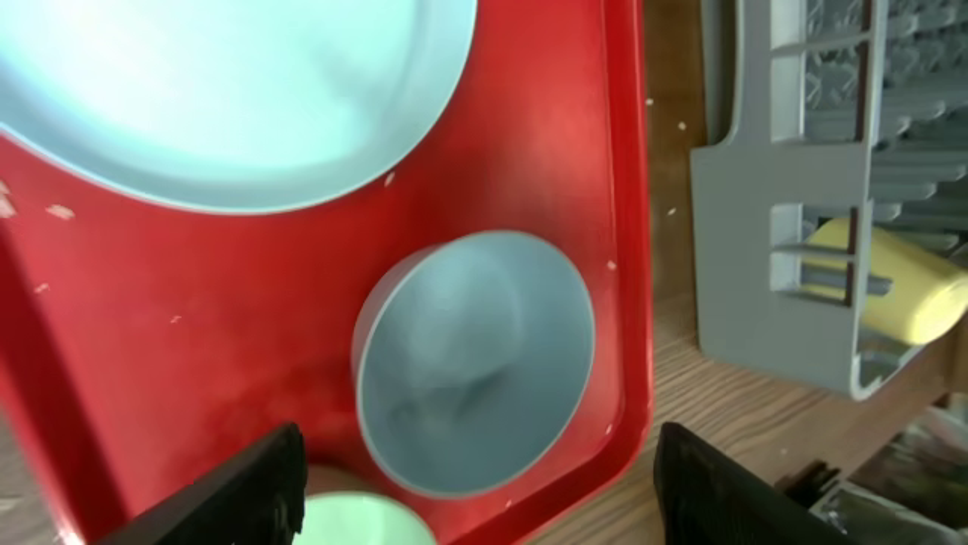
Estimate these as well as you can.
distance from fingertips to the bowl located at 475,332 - 16 cm
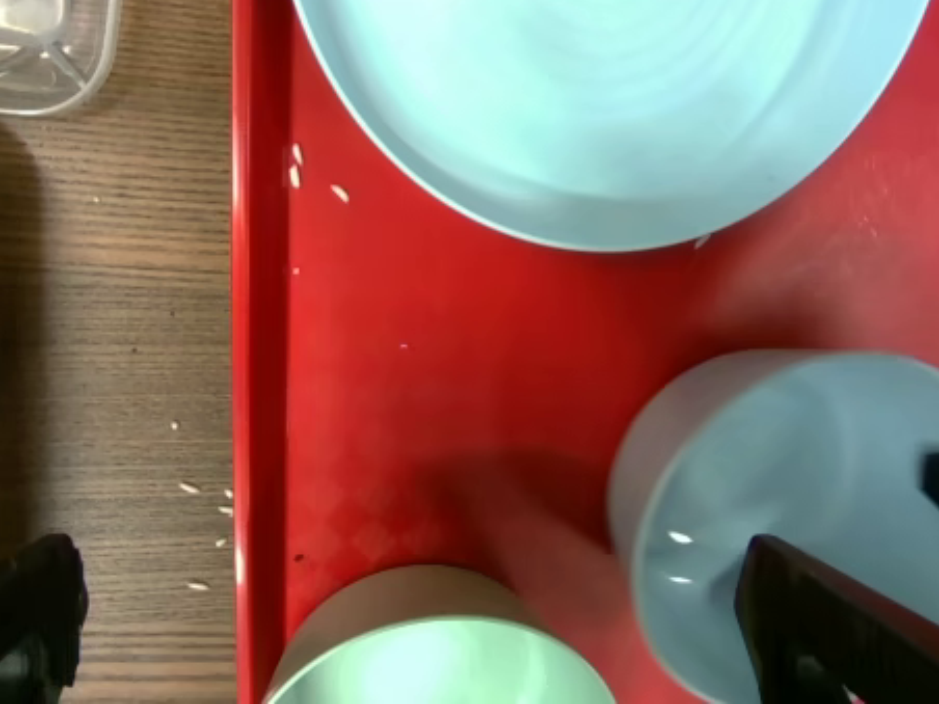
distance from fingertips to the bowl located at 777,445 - 19 cm
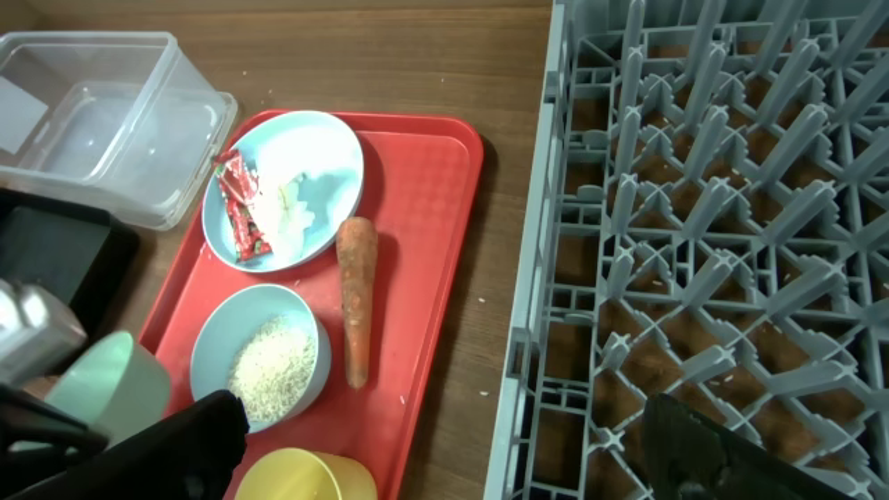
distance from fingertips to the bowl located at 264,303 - 33 cm
